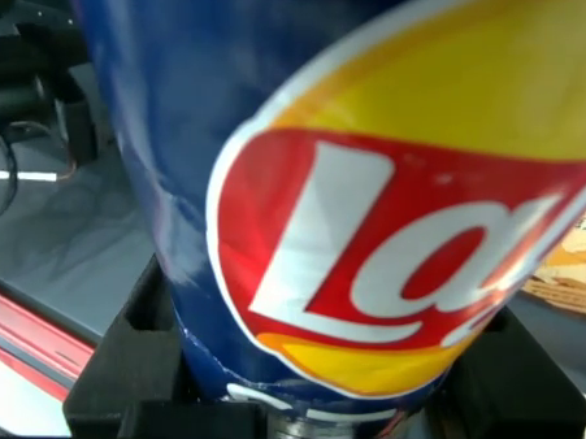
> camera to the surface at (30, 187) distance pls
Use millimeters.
412
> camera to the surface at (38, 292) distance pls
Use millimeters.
341
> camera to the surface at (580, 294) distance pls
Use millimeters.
282
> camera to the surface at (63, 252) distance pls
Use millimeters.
366
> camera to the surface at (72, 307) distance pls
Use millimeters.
334
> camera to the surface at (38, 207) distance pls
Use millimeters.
397
